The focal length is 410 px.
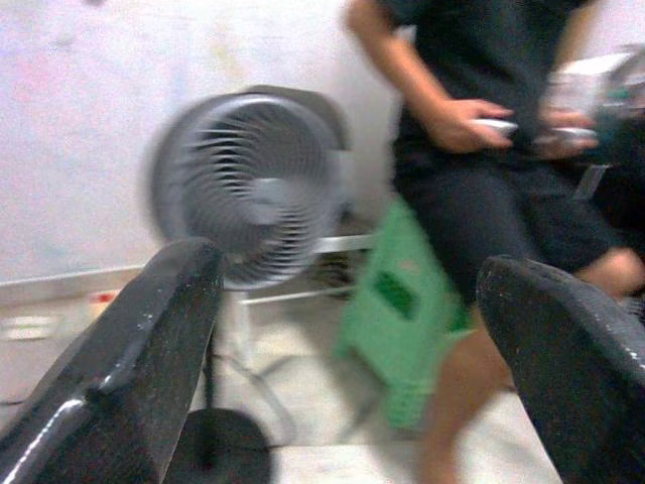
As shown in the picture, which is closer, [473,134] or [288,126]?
[288,126]

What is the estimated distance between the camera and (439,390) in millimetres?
824

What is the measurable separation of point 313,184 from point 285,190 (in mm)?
46

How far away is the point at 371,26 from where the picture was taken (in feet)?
2.663

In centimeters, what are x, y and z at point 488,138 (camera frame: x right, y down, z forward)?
(30.7, -19.8, 76.7)

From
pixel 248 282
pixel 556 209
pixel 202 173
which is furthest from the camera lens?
pixel 556 209

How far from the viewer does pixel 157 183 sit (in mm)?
488

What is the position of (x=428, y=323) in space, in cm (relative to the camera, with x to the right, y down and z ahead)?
(23.9, 18.5, 94.6)

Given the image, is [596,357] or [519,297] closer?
[596,357]

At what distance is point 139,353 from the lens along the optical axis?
58 millimetres

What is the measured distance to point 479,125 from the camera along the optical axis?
30.16 inches

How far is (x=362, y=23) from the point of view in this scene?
2.680ft

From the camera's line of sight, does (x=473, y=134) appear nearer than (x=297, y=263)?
No

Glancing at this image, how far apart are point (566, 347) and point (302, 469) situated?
95.0 centimetres

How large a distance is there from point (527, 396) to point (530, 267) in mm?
26

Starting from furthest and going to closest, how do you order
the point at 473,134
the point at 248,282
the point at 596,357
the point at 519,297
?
1. the point at 473,134
2. the point at 248,282
3. the point at 519,297
4. the point at 596,357

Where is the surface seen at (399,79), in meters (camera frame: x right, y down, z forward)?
(0.150, -0.334, 0.827)

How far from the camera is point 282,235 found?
593 millimetres

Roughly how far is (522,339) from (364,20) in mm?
863

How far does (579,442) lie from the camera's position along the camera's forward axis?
67 millimetres

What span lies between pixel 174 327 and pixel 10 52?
3.957 ft

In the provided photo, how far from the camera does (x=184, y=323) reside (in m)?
0.074

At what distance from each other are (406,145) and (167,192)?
0.570 m
